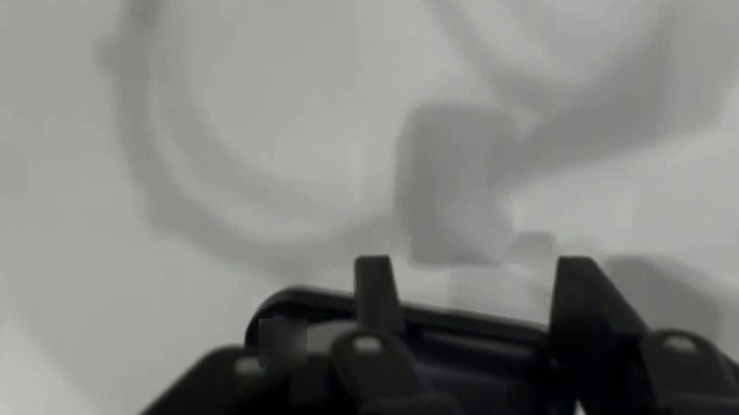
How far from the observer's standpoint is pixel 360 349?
0.411 feet

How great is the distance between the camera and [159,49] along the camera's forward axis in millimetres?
198

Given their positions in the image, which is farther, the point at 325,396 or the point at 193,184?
the point at 193,184

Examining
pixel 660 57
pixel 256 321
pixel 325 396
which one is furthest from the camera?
pixel 256 321

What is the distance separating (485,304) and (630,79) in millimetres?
64

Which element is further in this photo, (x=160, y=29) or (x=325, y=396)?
(x=160, y=29)

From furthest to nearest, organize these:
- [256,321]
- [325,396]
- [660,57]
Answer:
[256,321] > [660,57] > [325,396]

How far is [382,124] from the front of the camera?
195 mm

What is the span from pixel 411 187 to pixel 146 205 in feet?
0.233

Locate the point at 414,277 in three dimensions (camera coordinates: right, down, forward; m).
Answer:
(0.011, 0.018, 0.203)

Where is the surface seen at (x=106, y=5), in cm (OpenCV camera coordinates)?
(-6.6, -5.1, 19.7)

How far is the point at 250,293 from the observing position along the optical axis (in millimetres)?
211

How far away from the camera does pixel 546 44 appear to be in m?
0.185

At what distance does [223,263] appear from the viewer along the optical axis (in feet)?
0.690

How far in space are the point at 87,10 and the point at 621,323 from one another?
0.147 m

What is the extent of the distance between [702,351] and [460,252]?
79mm

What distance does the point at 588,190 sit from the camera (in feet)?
0.632

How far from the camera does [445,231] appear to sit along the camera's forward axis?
0.655ft

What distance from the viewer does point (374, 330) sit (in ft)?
0.434

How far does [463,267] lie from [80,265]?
0.105 metres

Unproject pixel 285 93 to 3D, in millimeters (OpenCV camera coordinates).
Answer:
(-21, -28, 197)

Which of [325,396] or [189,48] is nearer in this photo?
[325,396]

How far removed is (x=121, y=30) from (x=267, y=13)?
38mm
